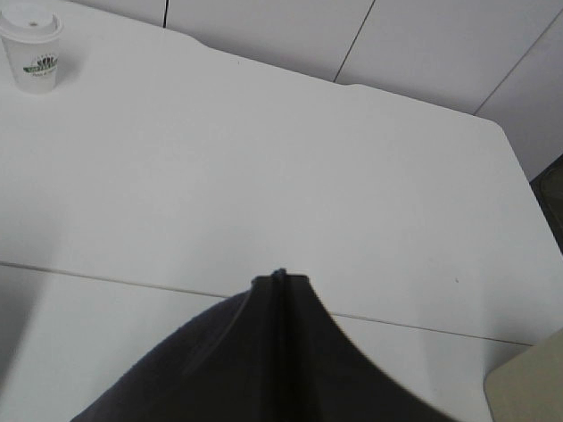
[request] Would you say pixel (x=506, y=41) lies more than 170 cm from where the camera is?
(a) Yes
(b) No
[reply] b
